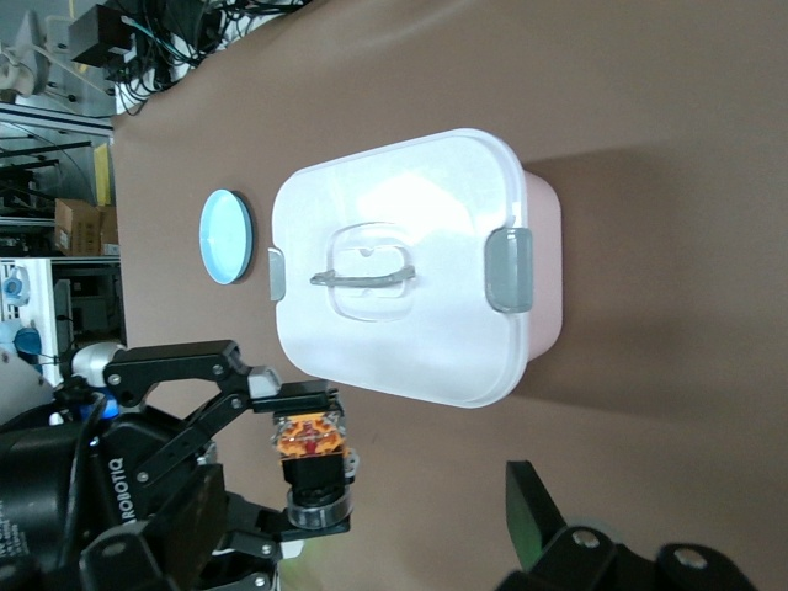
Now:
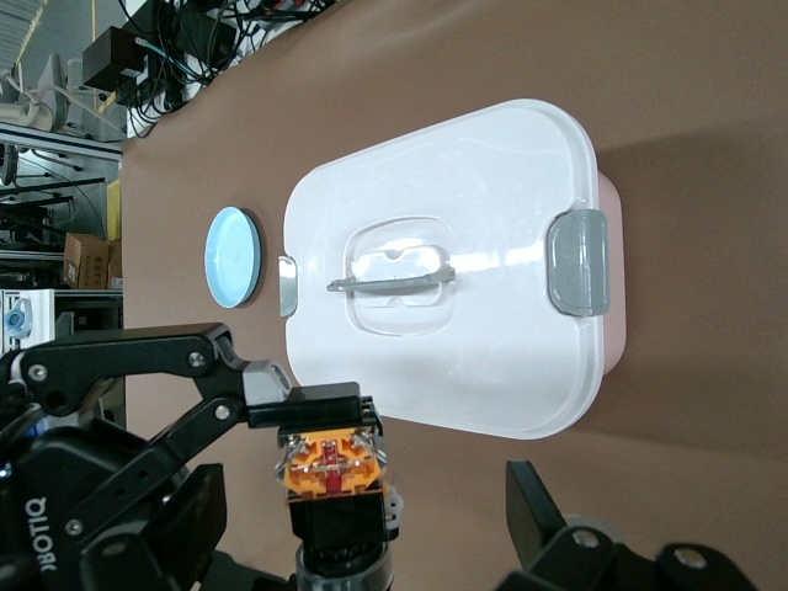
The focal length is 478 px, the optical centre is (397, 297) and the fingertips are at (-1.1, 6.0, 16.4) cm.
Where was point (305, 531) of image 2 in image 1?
[293, 479]
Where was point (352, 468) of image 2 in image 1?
[322, 438]
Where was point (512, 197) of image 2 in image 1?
[459, 213]
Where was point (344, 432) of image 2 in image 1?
[316, 415]
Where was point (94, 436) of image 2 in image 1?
[150, 419]
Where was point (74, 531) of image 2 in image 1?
[142, 479]
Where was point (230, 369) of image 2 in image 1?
[240, 375]
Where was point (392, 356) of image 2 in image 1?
[365, 338]
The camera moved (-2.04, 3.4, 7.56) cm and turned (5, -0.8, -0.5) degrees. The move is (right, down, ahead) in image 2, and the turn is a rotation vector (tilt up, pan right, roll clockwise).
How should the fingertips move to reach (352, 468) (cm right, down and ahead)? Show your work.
In image 1: (322, 438)
Lens distortion: small
Corrected for the turn = (322, 438) rotated by (-5, 0.8, 0.5) degrees = (325, 484)
Disparity in x = 325 - 352 = -27 px
Pixels from centre = 325 - 397 = -72 px
Depth = (focal length · move right - pixels from centre · move ahead) / disparity = (478 · (-2.04) - (-72) · 7.56) / (-27) = (-975.12 - (-544.32)) / (-27) = -430.8 / (-27) = 16.0 cm
Right of the camera = (x - centre x) · depth / focal length = (352 - 397) · 16.0 / 478 = -1.5 cm
Down from the camera = (y - centre y) · depth / focal length = (468 - 297) · 16.0 / 478 = 5.7 cm
Offset = (right, down, depth) - fingertips = (-1.5, 5.7, 16.0) - (-1.1, 6.0, 16.4) = (-0.4, -0.3, -0.4) cm
Between the fingers? yes
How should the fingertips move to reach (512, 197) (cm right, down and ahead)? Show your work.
In image 1: (459, 213)
Lens distortion: small
Corrected for the turn = (459, 213) rotated by (-5, 0.8, 0.5) degrees = (466, 256)
Disparity in y = 256 - 197 = 59 px
Pixels from centre = 256 - 297 = -41 px
Depth = (focal length · move down - pixels from centre · move ahead) / disparity = (478 · 3.4 - (-41) · 7.56) / 59 = (1625.2 - (-309.96)) / 59 = 1935.16 / 59 = 32.8 cm
Right of the camera = (x - centre x) · depth / focal length = (512 - 397) · 32.8 / 478 = 7.9 cm
Down from the camera = (y - centre y) · depth / focal length = (197 - 297) · 32.8 / 478 = -6.9 cm
Offset = (right, down, depth) - fingertips = (7.9, -6.9, 32.8) - (-1.1, 6.0, 16.4) = (9.0, -12.9, 16.4) cm
Between the fingers? no
